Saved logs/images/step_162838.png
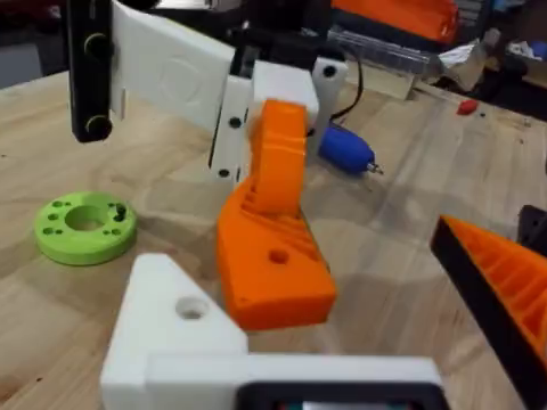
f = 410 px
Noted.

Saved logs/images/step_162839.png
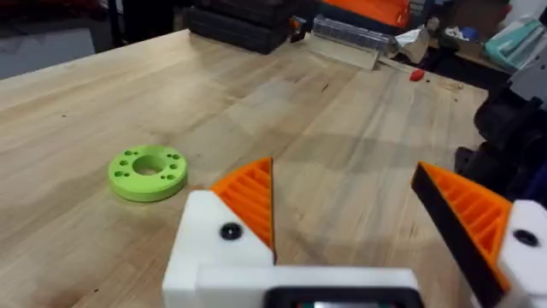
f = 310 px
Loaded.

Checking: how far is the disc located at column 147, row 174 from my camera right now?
The disc located at column 147, row 174 has a depth from the camera of 384 mm.

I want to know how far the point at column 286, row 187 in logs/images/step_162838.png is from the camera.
Seen from the camera, the point at column 286, row 187 in logs/images/step_162838.png lies at a depth of 181 mm.

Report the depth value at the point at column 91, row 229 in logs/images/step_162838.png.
Along the camera's viewing axis, the point at column 91, row 229 in logs/images/step_162838.png is 383 mm out.

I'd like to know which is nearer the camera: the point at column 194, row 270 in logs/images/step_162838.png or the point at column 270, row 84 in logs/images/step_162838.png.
Comparing how far the point at column 194, row 270 in logs/images/step_162838.png and the point at column 270, row 84 in logs/images/step_162838.png are from the camera, the nearer is the point at column 270, row 84 in logs/images/step_162838.png.

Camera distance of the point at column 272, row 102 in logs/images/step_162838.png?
Measured from the camera, the point at column 272, row 102 in logs/images/step_162838.png is 198 mm away.

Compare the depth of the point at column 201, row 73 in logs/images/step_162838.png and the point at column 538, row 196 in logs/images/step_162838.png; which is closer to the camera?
In the depth comparison of the point at column 201, row 73 in logs/images/step_162838.png and the point at column 538, row 196 in logs/images/step_162838.png, the closer one is the point at column 201, row 73 in logs/images/step_162838.png.

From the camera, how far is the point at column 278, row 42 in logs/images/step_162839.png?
The distance from the camera to the point at column 278, row 42 in logs/images/step_162839.png is 834 mm.

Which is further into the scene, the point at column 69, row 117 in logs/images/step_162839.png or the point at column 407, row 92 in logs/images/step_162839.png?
Of the point at column 69, row 117 in logs/images/step_162839.png and the point at column 407, row 92 in logs/images/step_162839.png, the camera is farther from the point at column 407, row 92 in logs/images/step_162839.png.

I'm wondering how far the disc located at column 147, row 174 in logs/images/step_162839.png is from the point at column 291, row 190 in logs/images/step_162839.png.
The vector from the point at column 291, row 190 in logs/images/step_162839.png to the disc located at column 147, row 174 in logs/images/step_162839.png has a length of 183 mm.

